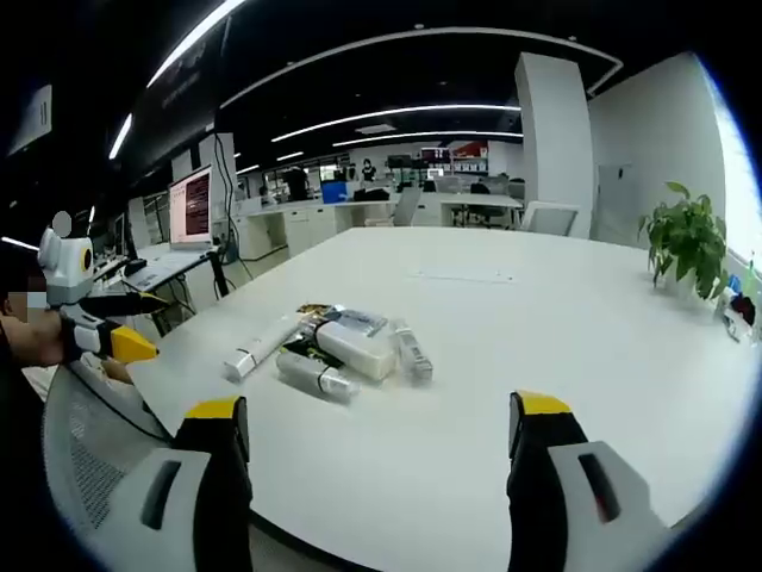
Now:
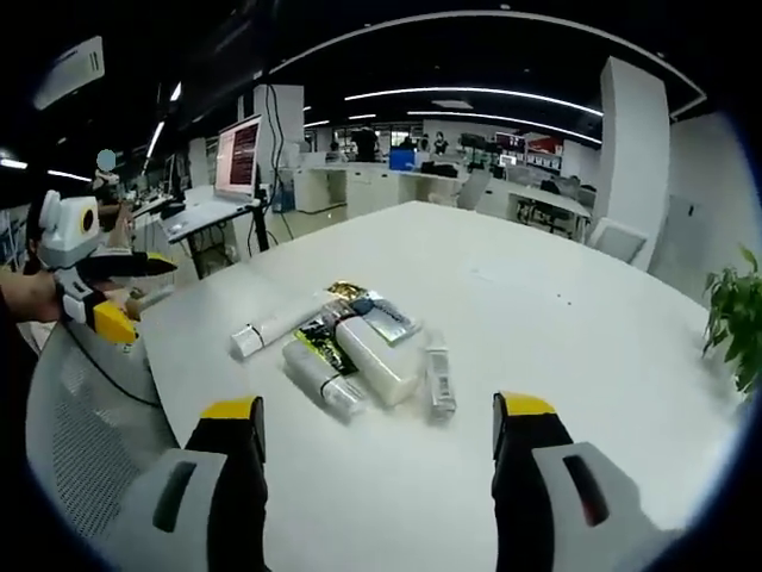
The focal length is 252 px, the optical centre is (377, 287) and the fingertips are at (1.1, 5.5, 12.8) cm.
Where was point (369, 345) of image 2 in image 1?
[348, 340]
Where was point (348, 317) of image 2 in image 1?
[323, 323]
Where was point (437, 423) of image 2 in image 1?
[420, 384]
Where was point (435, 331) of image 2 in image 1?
[397, 320]
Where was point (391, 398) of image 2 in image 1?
[377, 374]
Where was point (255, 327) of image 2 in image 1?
[245, 349]
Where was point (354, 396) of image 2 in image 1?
[347, 380]
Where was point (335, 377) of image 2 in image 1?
[326, 369]
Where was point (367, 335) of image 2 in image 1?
[344, 333]
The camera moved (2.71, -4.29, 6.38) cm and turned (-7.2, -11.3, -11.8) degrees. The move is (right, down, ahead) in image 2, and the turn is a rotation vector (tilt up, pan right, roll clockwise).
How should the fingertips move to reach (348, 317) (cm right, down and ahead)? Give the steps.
Same point in image 1: (323, 323)
Lens distortion: small
Without the rotation = (323, 323) rotated by (7.2, 11.3, 11.8) degrees = (371, 284)
Parallax in y = 284 − 317 = -33 px
Pixels from centre = 284 − 287 = -3 px
Depth = (focal length × move down − pixels from centre × move ahead) ÷ parallax = (252 × (-4.29) − (-3) × 6.38) ÷ (-33) = (-1081.08 − (-19.14)) ÷ (-33) = -1061.94 ÷ (-33) = 32.2 cm
Right of the camera = (x − centre x) × depth ÷ focal length = (348 − 377) × 32.2 ÷ 252 = -3.7 cm
Down from the camera = (y − centre y) × depth ÷ focal length = (317 − 287) × 32.2 ÷ 252 = 3.8 cm
From the fingertips = (right, down, depth) − fingertips = (-3.7, 3.8, 32.2) − (1.1, 5.5, 12.8) = (-4.8, -1.7, 19.4) cm
Would closing now pinch that exact spot? no
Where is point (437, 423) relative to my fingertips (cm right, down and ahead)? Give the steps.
Same point in image 1: (420, 384)
Lens distortion: too large to triangulate
Depth ≈ 23.5 cm
Right of the camera ≈ 6.4 cm
Down from the camera ≈ 14.6 cm
From the fingertips = (right, down, depth) − fingertips = (6.4, 14.6, 23.5) − (1.1, 5.5, 12.8) = (5.3, 9.1, 10.7) cm
Would closing now pinch that exact spot? no
